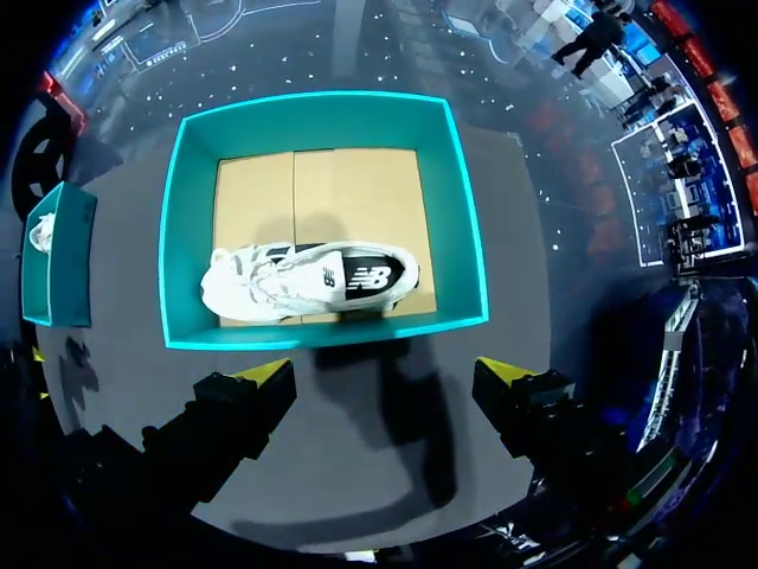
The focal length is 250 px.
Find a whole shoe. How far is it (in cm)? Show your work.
Position in the image: (308, 279)
Endpoints: (307, 245), (313, 315)
Span in pixels = √((313 - 307)² + (315 - 245)²) = 70 px
Real span ≈ 7.9 cm
Distance = focal length · real span / span in pixels = 250 · 7.9 / 70 = 28.2 cm
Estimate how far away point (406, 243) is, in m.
0.397
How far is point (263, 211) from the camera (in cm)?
35.4
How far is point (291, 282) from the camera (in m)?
0.266
